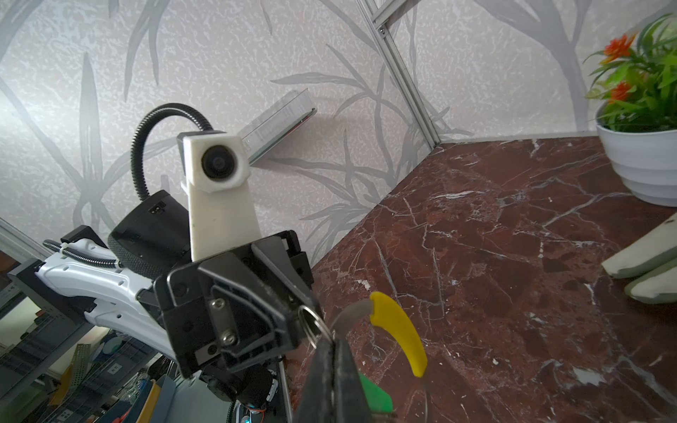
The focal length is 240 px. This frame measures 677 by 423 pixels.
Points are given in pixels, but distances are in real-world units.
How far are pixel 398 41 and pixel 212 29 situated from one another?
0.498 metres

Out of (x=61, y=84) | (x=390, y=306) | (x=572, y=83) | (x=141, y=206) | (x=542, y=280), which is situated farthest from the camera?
(x=61, y=84)

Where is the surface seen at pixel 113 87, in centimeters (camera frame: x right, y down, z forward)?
(-50.1, -27.4, 55.2)

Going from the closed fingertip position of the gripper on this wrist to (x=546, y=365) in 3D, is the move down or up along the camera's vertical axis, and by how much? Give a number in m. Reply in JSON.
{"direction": "down", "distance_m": 0.104}

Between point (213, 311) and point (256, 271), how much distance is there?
0.034m

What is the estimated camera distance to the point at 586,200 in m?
0.357

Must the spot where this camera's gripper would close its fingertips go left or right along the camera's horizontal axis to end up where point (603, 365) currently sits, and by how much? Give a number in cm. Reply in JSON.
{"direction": "right", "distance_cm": 27.1}

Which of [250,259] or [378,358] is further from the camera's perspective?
[378,358]

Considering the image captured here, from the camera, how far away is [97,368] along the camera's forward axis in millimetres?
1708

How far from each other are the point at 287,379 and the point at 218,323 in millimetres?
410

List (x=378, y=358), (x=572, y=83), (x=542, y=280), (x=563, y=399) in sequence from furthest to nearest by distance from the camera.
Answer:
1. (x=572, y=83)
2. (x=378, y=358)
3. (x=542, y=280)
4. (x=563, y=399)

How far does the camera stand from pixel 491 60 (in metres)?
0.527

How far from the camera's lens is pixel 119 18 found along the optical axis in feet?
1.741

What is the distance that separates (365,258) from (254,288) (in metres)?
0.495

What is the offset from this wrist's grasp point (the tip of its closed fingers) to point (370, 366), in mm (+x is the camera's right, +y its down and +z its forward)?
(67, 179, 287)

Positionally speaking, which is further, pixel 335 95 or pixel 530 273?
pixel 335 95

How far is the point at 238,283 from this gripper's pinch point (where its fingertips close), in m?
0.057

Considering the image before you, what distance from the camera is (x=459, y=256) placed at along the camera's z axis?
1.396 ft

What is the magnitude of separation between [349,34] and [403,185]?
441mm

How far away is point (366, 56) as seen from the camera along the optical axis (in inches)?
28.12

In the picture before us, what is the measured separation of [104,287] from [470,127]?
844 millimetres

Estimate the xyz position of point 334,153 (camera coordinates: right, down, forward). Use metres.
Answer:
(0.016, -0.175, 0.749)

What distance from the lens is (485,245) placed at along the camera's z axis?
409mm

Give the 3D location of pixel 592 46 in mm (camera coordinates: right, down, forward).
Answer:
(433, -257, 393)

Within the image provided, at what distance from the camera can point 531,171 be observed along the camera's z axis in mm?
460

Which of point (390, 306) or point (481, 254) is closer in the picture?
point (390, 306)

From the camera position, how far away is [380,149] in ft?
2.599
